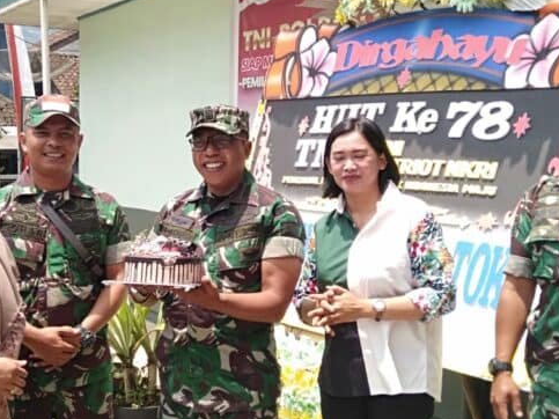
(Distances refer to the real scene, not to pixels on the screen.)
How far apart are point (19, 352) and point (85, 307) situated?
42 cm

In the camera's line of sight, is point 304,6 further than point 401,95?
Yes

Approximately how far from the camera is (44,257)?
2.83 metres

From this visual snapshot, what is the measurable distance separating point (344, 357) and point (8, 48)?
857 centimetres

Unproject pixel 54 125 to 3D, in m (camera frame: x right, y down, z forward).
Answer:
(-0.77, -0.29, 2.78)

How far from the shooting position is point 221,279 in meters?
2.62

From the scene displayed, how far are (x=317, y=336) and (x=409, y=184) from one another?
30.7 inches

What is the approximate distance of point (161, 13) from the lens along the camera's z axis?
7333mm

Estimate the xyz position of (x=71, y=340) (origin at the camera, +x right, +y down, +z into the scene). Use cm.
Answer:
(-68, 43, 267)

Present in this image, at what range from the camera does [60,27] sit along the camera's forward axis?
371 inches

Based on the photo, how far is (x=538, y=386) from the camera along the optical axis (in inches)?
101

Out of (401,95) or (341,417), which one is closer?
(341,417)

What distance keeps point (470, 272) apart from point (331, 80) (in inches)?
48.2

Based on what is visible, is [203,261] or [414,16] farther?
[414,16]

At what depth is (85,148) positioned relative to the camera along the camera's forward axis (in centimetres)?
890

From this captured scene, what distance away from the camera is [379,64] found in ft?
12.3

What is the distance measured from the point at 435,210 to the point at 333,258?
37.1 inches

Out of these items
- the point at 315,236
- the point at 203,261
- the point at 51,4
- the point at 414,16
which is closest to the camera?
the point at 203,261

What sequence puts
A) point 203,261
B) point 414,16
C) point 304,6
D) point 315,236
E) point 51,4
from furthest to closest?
1. point 51,4
2. point 304,6
3. point 414,16
4. point 315,236
5. point 203,261

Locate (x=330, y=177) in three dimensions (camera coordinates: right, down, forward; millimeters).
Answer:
(169, -107, 2741)

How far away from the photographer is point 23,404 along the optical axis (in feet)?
9.11

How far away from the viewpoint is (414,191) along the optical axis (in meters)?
3.61

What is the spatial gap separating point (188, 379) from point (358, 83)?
1.76m
